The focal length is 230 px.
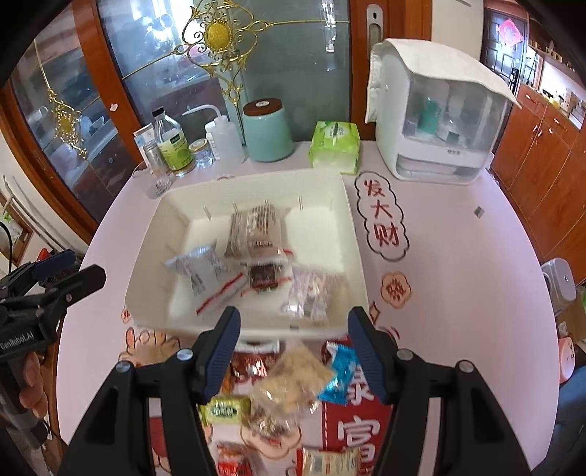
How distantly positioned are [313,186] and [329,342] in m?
0.24

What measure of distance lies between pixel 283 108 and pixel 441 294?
1.557 ft

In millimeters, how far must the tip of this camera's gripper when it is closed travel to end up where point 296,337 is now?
139

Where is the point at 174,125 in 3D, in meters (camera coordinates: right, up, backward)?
(-0.294, 0.311, -0.428)

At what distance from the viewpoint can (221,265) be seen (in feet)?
1.04

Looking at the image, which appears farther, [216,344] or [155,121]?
[155,121]

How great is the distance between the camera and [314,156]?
43.7 cm

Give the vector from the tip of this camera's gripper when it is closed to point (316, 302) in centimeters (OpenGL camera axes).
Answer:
(2.7, -2.5, -13.8)

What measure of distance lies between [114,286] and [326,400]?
45.7 cm

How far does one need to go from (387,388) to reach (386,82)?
1.569 ft

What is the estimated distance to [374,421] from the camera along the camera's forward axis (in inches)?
8.38

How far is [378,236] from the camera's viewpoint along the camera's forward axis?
14.19 inches

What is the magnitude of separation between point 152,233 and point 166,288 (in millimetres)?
96

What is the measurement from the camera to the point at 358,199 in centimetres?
41.0

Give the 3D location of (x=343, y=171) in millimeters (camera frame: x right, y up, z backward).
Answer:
(105, 172, -449)

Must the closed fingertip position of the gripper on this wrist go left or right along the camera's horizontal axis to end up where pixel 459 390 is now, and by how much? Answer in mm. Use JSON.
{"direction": "right", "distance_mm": 55}

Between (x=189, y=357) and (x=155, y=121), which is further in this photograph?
(x=155, y=121)

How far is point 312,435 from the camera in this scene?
213 mm

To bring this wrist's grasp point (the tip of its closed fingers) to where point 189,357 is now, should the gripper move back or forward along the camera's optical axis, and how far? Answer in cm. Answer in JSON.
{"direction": "back", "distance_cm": 5.8}

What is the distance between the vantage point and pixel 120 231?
44.9 cm

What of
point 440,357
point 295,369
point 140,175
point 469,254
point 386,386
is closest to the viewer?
point 386,386

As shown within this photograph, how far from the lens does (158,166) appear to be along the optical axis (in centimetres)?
49.3

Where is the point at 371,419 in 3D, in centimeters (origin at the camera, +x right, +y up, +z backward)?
(9.9, -21.5, -21.5)

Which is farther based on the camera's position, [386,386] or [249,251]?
[249,251]

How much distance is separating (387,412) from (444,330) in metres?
0.14

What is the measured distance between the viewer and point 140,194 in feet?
1.71

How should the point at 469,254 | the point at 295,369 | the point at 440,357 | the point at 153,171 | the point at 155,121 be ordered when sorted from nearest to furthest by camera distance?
the point at 295,369
the point at 440,357
the point at 469,254
the point at 155,121
the point at 153,171
